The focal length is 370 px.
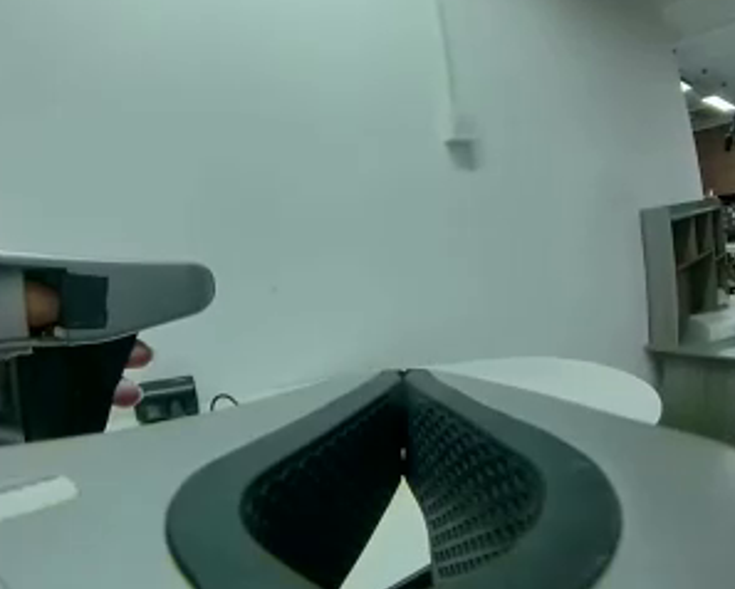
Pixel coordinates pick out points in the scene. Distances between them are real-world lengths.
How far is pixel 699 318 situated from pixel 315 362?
5.451 feet

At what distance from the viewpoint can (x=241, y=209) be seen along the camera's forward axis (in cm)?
74.1

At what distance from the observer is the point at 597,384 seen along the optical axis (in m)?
0.625

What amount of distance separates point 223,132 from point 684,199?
2224 mm

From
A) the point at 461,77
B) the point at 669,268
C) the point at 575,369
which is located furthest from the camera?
the point at 669,268

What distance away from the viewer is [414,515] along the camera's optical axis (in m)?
0.406

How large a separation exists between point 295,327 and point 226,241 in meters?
0.230

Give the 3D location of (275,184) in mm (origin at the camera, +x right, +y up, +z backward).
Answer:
(-198, 226, -763)

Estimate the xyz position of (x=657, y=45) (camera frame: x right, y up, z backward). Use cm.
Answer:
(172.2, 137.4, -148.6)

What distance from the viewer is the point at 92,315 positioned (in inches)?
5.08

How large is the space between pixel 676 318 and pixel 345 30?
166.5 cm

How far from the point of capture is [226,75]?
68.7cm

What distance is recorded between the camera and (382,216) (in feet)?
2.850

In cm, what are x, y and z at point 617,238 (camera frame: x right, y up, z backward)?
(98.6, 17.7, -128.9)

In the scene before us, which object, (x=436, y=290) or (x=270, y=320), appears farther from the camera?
(x=436, y=290)

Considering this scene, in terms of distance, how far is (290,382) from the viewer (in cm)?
81.7

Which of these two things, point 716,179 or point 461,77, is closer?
point 461,77

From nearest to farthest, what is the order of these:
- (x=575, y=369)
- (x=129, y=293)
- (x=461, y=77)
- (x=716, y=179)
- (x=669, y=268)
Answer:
(x=129, y=293), (x=575, y=369), (x=461, y=77), (x=669, y=268), (x=716, y=179)

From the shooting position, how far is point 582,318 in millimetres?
1214

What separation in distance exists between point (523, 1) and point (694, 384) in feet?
5.611

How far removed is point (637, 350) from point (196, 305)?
174.3 centimetres

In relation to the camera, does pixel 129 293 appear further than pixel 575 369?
No

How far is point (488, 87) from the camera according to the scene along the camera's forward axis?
0.969 m
